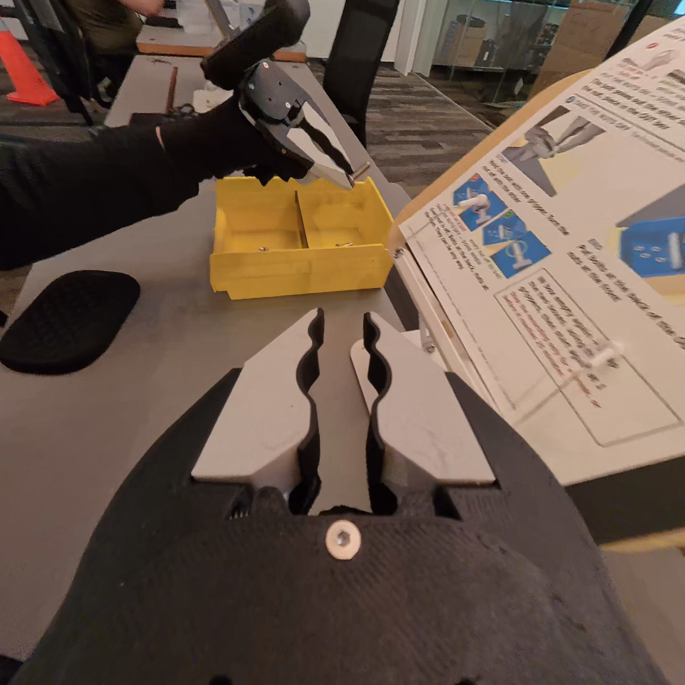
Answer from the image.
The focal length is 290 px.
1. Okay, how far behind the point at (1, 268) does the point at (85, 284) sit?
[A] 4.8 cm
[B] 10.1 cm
B
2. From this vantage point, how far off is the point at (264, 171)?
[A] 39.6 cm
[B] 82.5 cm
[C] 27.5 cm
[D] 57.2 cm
A
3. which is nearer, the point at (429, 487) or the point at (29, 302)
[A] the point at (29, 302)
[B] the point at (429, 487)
B
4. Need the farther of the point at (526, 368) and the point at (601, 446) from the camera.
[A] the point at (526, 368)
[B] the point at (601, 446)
A
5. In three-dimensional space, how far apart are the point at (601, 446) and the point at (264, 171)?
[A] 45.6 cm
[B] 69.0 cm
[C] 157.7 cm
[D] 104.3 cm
A
